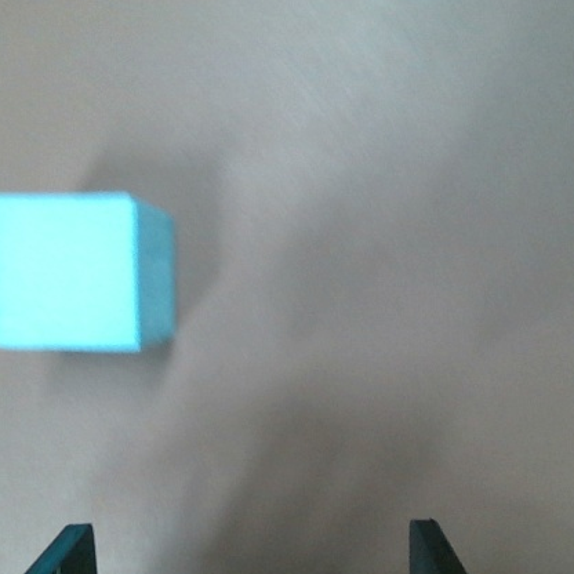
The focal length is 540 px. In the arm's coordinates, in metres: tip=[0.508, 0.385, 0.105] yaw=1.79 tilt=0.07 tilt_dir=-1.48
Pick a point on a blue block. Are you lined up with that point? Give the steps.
Blue block: pixel (82, 264)
Where the gripper would land: (281, 427)
Error right in the picture ≈ -0.072 m
Error up in the picture ≈ 0.083 m
Picture right, in the arm's axes = (cos(yaw), sin(yaw)) = (cos(1.79), sin(1.79)) = (-0.217, 0.976)
Picture up, in the arm's axes = (-sin(yaw), cos(yaw)) = (-0.976, -0.217)
Move = error right × picture right + error up × picture up = -0.072 × (-0.217, 0.976) + 0.083 × (-0.976, -0.217) = (-0.065, -0.088) m
Goal = tip + move = (0.508, 0.385) + (-0.065, -0.088) = (0.443, 0.297) m
Length of the move = √((-0.065)² + (-0.088)²) = 0.109 m
Lined up (within 0.02 m)? 0.109 ≥ 0.02, so no
